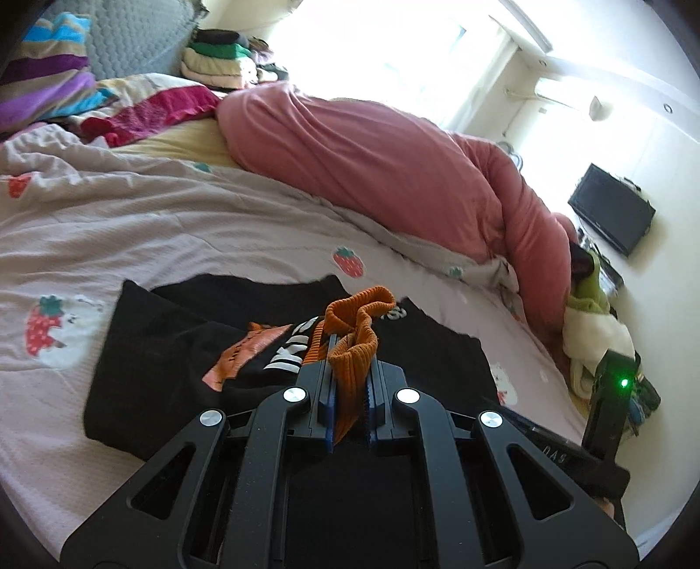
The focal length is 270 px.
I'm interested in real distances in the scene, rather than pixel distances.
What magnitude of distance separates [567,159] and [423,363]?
2832 millimetres

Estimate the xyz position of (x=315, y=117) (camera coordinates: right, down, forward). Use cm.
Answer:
(-7.1, -33.4, 48.3)

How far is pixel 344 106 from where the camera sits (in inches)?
19.73

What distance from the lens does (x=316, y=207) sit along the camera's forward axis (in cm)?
53.2

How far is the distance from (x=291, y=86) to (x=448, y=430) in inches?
31.15

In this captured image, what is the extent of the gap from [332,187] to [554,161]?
274.6 centimetres

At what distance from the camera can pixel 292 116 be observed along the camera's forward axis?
1.544ft

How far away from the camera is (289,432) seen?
6.6 centimetres

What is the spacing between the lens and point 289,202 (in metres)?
0.500

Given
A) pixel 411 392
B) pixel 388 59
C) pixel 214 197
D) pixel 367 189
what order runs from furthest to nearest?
pixel 388 59 → pixel 367 189 → pixel 214 197 → pixel 411 392

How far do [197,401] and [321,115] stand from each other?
0.551m

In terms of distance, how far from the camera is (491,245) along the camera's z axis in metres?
0.663

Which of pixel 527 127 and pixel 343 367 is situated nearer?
pixel 343 367

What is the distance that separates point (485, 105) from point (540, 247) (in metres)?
2.937

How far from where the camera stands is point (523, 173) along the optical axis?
2.332 meters

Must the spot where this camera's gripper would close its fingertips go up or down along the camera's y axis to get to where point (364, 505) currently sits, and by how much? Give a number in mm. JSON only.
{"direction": "down", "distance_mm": 143}

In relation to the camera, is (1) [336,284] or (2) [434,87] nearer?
(1) [336,284]

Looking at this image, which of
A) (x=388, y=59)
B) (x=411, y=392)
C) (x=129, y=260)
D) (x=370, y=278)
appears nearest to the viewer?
(x=411, y=392)

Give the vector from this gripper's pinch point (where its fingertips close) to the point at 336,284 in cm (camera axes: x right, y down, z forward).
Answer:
(-1.8, -2.8, 22.8)

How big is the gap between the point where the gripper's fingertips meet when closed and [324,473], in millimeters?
124

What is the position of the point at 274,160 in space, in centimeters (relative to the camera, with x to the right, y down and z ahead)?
(-15.2, -24.1, 49.4)

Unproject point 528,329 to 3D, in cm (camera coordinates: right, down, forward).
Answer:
(48.0, 13.4, 60.1)

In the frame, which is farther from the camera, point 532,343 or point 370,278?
point 532,343

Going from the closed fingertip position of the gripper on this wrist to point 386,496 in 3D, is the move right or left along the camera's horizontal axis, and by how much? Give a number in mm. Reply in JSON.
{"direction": "right", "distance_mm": 31}

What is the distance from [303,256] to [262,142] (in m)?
0.283

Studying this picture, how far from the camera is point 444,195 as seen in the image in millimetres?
528

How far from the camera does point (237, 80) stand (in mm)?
1232
